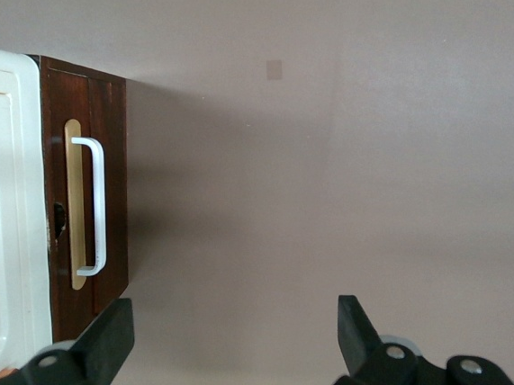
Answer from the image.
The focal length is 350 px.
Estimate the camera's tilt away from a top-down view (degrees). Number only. 14
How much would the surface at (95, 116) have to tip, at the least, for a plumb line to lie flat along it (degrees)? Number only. 0
